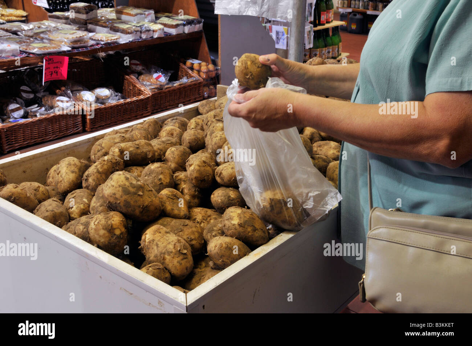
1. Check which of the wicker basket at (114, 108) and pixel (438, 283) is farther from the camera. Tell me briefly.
Farther: the wicker basket at (114, 108)
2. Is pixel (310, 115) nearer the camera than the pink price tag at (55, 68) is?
Yes
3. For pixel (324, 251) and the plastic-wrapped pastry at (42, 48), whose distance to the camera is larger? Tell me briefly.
My answer is the plastic-wrapped pastry at (42, 48).
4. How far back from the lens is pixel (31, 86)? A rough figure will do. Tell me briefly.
About 3.2 m.
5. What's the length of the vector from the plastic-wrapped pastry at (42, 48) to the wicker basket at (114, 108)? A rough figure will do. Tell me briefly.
It comes to 0.4 m.
